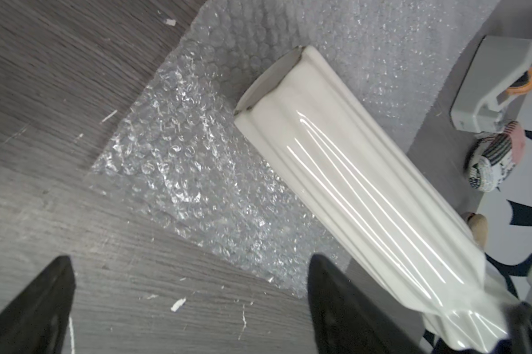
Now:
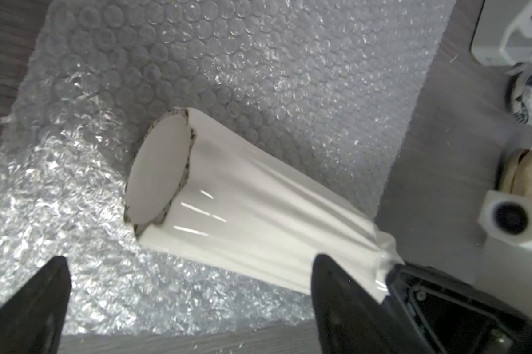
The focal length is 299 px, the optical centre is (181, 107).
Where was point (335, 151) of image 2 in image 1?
hidden
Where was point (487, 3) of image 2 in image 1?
[469, 80]
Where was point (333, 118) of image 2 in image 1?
hidden
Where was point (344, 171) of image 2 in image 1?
hidden
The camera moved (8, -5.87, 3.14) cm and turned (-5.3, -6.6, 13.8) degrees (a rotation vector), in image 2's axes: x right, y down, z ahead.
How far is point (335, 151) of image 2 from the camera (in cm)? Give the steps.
Match in image 1: hidden, so can't triangulate
Estimated depth ≈ 22.6 cm
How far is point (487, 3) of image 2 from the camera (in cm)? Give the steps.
Match in image 1: (469, 80)
Lens distortion: small, but non-square pixels can throw off triangulation
Estimated depth ≈ 29.2 cm
